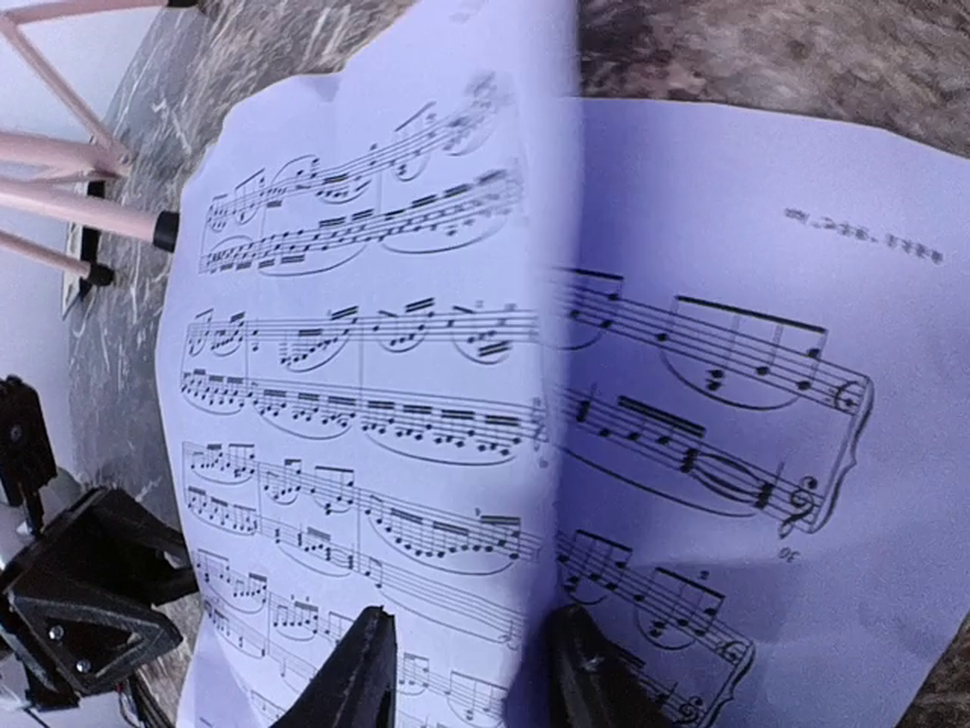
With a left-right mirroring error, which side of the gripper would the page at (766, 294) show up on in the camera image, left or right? left
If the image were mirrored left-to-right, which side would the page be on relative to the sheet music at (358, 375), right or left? left
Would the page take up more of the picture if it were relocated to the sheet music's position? no
